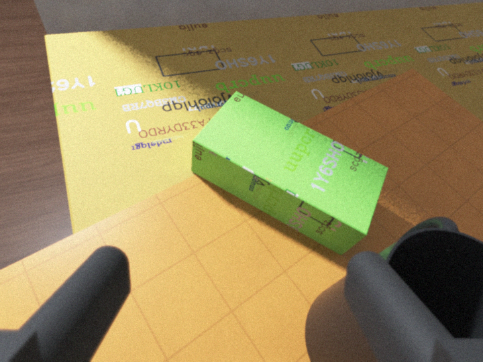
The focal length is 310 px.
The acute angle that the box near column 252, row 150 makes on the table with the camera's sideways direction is 29°.
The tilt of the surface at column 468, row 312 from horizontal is 90°.
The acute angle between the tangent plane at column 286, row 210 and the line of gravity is 0°.
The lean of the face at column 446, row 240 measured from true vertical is 0°.
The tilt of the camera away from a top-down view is 34°.
